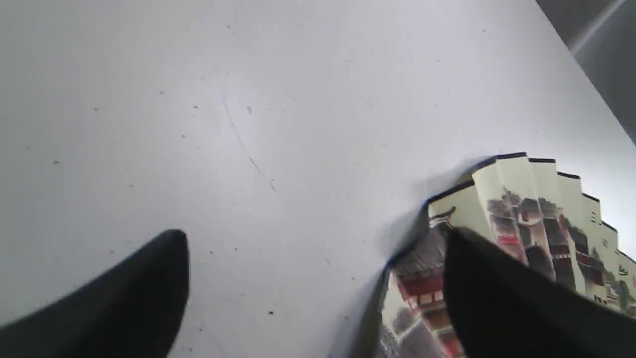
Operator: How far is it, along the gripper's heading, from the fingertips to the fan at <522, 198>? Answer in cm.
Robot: 23 centimetres
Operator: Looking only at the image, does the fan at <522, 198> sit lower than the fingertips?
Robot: no
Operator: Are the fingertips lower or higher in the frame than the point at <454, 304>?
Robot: higher
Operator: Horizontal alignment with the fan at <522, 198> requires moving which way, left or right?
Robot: right
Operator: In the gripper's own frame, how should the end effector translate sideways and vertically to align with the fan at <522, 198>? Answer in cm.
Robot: 17 centimetres right and 9 centimetres down
